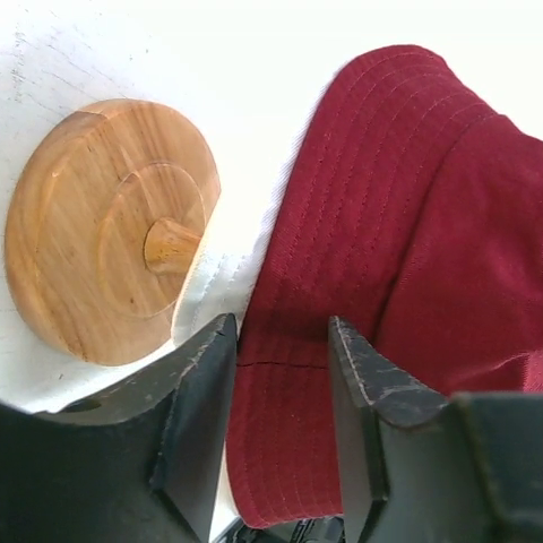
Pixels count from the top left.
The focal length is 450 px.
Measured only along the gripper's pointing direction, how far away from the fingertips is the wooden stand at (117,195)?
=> roughly 9.1 cm
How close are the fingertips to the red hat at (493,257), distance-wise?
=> roughly 7.3 cm
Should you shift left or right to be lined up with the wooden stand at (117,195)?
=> left
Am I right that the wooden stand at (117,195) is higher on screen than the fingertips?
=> yes
